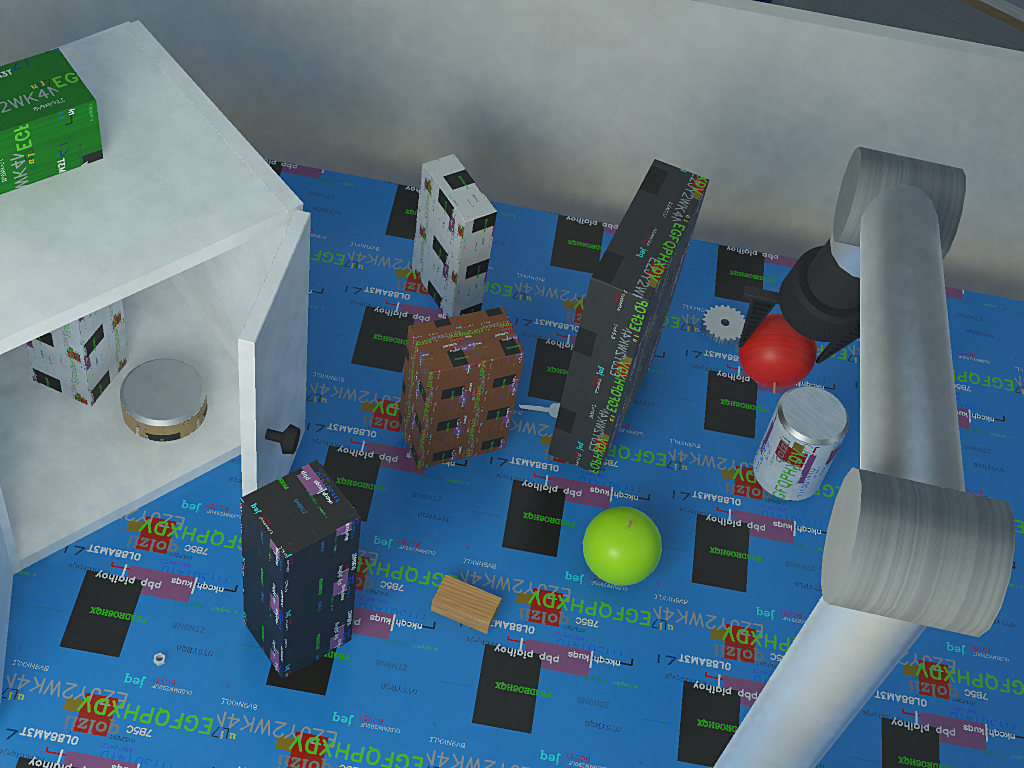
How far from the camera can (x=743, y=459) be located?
65.30 inches

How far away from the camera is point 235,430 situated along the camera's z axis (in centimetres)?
158.3

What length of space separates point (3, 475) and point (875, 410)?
3.087 ft

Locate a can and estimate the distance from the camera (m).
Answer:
[163,400], 1.552 m

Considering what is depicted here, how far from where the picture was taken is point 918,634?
85.0 centimetres

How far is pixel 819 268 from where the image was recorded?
1.266 metres

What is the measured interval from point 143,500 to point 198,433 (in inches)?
3.58

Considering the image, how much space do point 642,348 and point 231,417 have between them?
0.425 metres

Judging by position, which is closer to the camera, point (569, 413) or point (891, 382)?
point (891, 382)

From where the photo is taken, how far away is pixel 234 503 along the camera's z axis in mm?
1549

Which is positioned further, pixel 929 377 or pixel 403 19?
pixel 403 19

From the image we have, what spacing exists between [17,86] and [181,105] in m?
0.157

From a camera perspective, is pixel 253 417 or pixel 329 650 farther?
pixel 329 650

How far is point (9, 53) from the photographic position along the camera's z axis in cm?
188.0

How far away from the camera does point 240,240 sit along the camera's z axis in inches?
52.67

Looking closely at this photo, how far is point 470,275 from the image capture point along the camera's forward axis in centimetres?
166.9

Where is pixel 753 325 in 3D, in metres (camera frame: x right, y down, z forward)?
(0.216, -0.052, 1.391)

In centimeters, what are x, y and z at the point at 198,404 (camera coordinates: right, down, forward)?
(-31.3, 2.0, 155.5)
